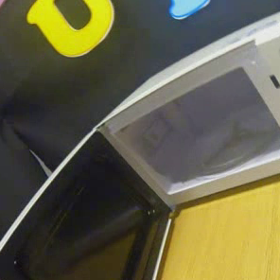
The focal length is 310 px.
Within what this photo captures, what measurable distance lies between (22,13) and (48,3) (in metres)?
0.128

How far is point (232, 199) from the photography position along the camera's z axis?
49.0 centimetres

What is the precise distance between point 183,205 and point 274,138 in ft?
0.761

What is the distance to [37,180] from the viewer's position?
118.3 centimetres

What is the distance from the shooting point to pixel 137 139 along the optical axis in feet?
1.755

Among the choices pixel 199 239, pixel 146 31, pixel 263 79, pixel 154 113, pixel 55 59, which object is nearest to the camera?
pixel 263 79

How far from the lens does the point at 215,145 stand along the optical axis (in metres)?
0.576

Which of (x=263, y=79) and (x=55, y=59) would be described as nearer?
(x=263, y=79)

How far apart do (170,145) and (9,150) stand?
2.706 feet

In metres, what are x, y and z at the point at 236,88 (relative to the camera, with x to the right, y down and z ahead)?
(0.131, -0.087, 0.422)

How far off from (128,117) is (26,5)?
28.81 inches

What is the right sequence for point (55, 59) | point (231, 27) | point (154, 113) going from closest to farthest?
point (154, 113)
point (231, 27)
point (55, 59)

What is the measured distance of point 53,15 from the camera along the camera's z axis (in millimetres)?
857

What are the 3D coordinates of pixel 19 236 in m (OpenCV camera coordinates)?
(-0.142, 0.111, 0.316)

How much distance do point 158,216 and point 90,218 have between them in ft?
0.509

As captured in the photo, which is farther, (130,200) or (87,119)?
(87,119)

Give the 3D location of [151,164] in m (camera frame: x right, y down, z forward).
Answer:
(0.021, 0.049, 0.553)

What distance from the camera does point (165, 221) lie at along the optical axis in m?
0.530

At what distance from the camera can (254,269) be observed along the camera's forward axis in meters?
0.326

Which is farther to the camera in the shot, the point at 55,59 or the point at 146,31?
the point at 55,59

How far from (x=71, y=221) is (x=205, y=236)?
21.4cm

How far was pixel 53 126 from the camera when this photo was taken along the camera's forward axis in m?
1.089

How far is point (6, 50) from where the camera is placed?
1011 millimetres
